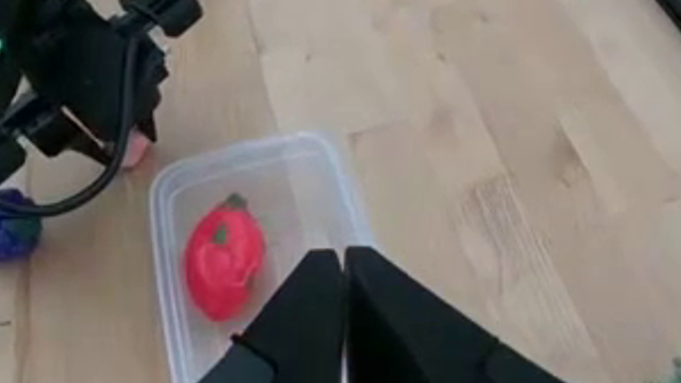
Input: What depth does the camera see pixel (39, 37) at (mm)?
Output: 395 millimeters
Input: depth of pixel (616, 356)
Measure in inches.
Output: 16.7 inches
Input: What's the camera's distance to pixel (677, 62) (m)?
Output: 0.537 meters
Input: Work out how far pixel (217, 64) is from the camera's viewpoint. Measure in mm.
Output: 580 millimeters
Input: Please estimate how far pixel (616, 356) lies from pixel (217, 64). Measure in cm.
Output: 34.9 centimeters
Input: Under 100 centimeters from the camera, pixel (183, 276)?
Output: yes
